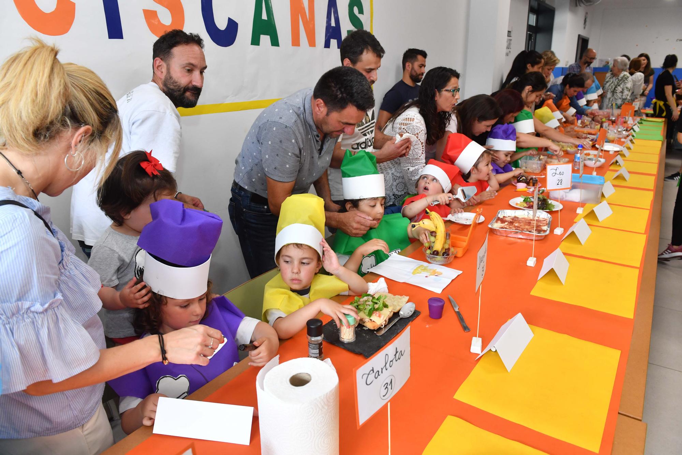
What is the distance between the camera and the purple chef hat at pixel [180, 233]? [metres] Close to 1.266 m.
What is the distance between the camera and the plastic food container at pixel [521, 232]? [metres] Close to 2.035 m.
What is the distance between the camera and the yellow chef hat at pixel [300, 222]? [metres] Close to 1.608 m.
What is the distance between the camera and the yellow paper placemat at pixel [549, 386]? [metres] Close to 1.202 m.
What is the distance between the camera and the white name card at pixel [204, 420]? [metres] Close to 1.076 m.
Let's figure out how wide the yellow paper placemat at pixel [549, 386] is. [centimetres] The yellow paper placemat at pixel [549, 386]: about 35.4 cm.
